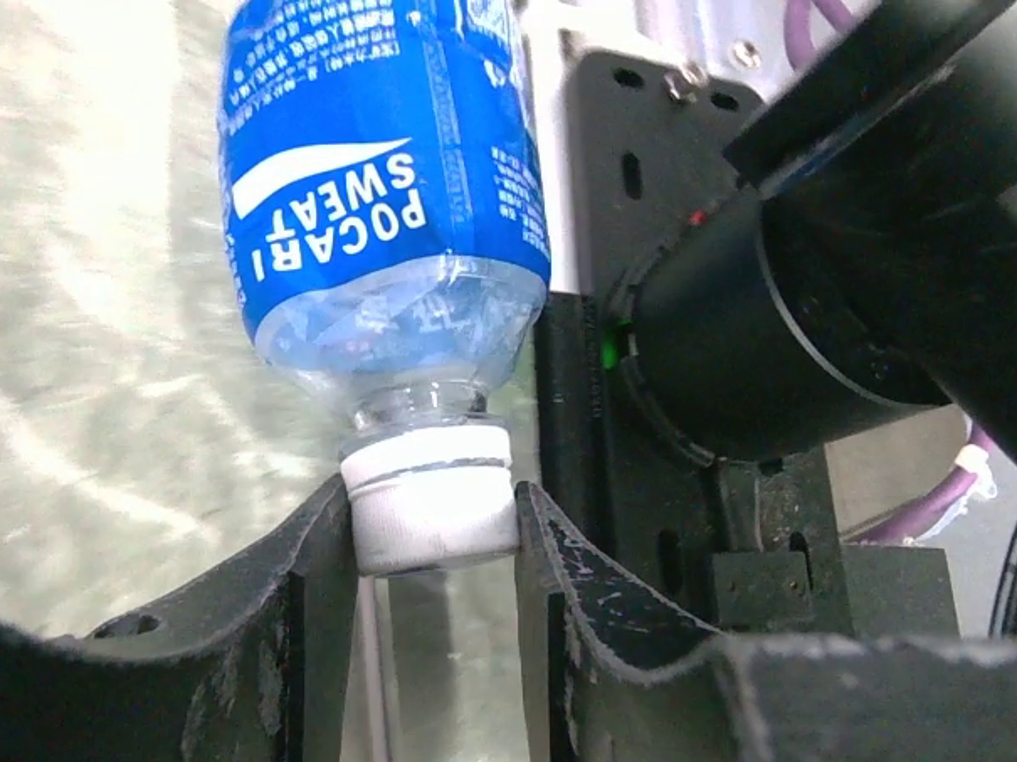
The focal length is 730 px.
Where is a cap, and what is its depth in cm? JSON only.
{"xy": [427, 478], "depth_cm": 12.2}
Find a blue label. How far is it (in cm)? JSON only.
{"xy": [372, 121], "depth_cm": 12.1}
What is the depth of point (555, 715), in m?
0.08
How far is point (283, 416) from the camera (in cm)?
17.0
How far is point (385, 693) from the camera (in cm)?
16.0
